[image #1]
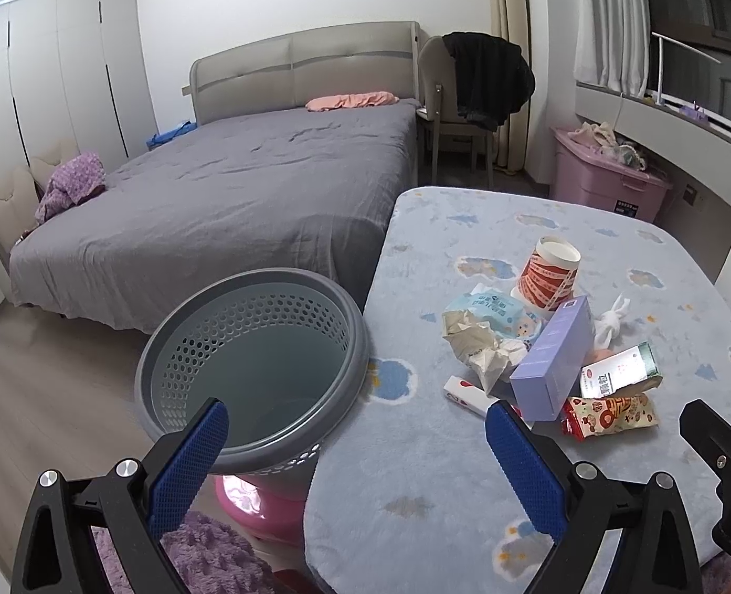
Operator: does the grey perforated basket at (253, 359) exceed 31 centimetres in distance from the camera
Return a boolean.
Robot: True
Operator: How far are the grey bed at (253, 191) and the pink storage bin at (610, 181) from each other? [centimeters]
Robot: 130.5
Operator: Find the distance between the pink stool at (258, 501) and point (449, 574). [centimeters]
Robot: 39.4
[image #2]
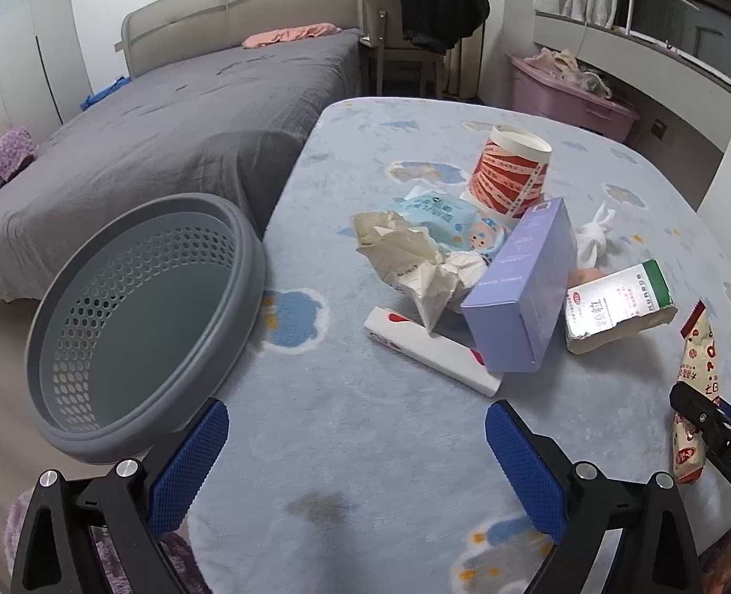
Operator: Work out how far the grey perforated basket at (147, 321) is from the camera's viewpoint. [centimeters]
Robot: 34.7
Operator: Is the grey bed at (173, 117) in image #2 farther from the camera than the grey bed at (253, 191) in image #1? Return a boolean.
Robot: False
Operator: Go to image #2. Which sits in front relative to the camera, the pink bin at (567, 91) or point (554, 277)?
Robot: point (554, 277)
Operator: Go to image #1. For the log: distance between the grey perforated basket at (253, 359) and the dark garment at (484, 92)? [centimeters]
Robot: 141.2
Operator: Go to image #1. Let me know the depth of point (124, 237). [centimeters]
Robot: 58.5
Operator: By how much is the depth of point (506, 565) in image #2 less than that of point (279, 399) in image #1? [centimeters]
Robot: 38.9
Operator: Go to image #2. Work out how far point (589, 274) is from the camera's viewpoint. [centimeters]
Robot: 20.2
